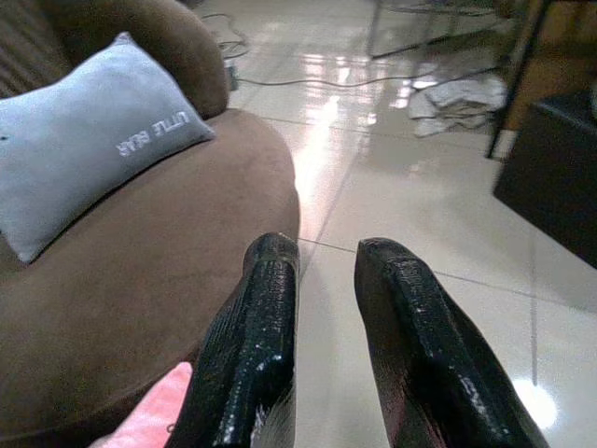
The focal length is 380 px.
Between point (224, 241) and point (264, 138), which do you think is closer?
point (224, 241)

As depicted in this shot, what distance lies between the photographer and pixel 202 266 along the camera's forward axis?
56.4 centimetres

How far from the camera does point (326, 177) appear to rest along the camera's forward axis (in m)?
1.20

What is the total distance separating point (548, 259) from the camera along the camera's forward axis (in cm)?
91.5

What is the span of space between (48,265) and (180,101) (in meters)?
0.36

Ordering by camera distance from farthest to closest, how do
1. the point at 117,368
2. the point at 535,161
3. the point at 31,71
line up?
the point at 535,161, the point at 31,71, the point at 117,368

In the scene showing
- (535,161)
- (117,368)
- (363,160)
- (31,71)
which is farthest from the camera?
(363,160)

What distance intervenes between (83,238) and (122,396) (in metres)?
0.27

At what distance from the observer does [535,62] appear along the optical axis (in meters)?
1.07

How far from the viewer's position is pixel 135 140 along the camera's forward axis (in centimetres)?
66.7

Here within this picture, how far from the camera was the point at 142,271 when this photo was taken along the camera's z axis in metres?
0.56

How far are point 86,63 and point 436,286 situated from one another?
796 millimetres

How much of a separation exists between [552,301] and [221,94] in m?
0.88

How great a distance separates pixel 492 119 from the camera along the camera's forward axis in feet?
4.15

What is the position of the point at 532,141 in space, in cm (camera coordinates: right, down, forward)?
(55.7, -19.0, 89.7)

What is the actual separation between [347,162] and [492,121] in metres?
0.52

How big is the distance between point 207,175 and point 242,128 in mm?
187

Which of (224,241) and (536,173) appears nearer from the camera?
(224,241)

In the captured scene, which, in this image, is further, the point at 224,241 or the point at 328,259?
the point at 328,259

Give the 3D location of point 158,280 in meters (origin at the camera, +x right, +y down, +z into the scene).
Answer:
(-0.202, 0.085, 0.548)

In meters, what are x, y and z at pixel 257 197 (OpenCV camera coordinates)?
(-0.069, -0.041, 0.657)

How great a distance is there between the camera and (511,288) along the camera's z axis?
87.9 cm

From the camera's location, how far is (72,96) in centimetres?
63.1
